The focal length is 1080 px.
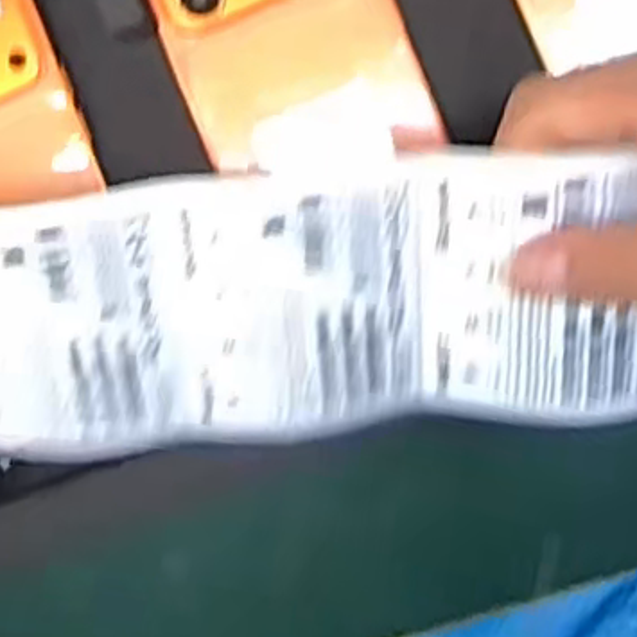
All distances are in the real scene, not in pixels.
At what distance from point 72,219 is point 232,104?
9.4cm

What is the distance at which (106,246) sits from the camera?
11.51 inches

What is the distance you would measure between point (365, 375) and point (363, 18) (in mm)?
120

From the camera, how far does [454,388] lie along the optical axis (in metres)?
0.332

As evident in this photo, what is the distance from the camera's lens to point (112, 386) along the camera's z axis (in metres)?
0.317

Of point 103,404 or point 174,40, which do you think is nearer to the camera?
point 103,404

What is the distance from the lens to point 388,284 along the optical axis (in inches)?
12.30

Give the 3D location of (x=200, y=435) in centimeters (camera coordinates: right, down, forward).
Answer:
(-3.6, 3.4, 33.0)

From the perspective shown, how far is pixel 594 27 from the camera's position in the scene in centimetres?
34.9

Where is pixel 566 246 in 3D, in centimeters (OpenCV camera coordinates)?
(6.4, -1.9, 28.9)

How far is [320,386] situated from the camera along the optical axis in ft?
1.061

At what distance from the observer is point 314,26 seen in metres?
0.356

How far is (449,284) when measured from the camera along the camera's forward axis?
1.029 feet

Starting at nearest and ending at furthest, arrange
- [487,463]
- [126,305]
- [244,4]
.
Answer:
[126,305] < [244,4] < [487,463]

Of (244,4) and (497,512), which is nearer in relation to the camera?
(244,4)

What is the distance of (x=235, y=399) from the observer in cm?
32.4

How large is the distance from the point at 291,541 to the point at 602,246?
181mm

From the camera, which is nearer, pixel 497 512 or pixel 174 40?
pixel 174 40

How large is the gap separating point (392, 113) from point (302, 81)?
3.2 cm

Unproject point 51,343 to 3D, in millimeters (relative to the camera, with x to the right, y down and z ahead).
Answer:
(-76, 7, 305)

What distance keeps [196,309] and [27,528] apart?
0.467ft

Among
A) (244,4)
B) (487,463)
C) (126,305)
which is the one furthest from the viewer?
(487,463)

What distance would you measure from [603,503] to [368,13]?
0.187 m
